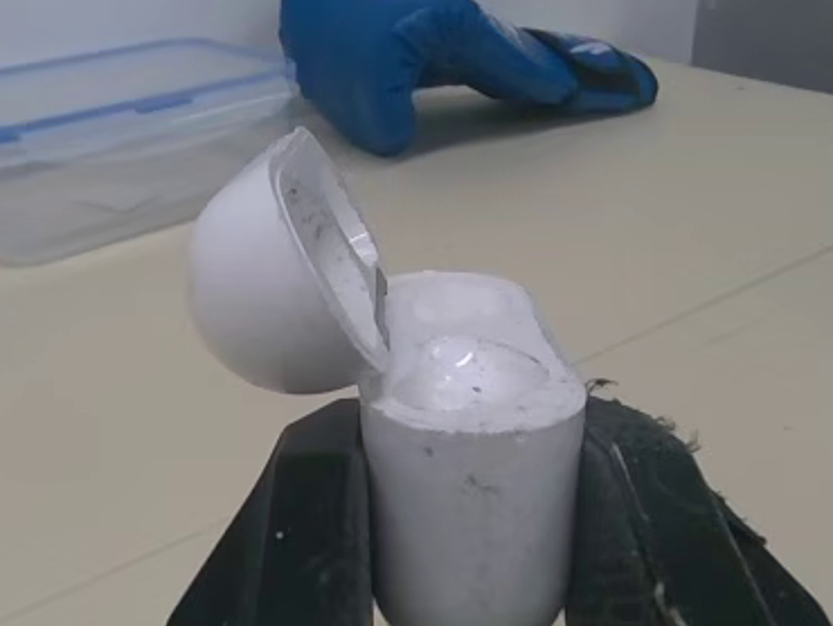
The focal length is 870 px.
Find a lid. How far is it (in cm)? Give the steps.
Location: (289, 284)
Opposite edges: (234, 181), (338, 388)
Span in the image = sqrt((338 - 234)**2 + (388 - 181)**2) = 232 px
Physical span ~ 2.1 cm
Depth = focal length * physical span / span in the image = 870 * 2.1 / 232 = 7.9 cm
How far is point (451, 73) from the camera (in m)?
0.606
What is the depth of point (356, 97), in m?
0.581
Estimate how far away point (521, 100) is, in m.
0.643
